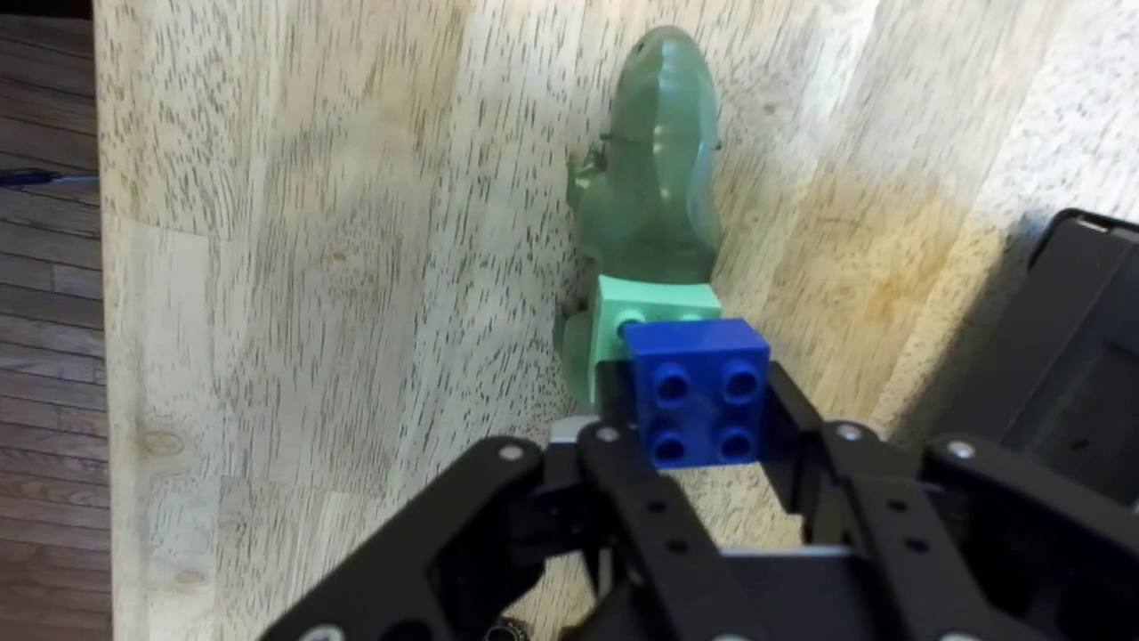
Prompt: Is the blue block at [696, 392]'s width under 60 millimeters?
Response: Yes.

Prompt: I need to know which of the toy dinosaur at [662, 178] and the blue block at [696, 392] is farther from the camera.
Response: toy dinosaur

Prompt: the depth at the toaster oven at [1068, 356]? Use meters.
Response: 0.212

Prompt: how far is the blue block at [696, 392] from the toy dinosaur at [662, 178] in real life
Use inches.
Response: 2.4

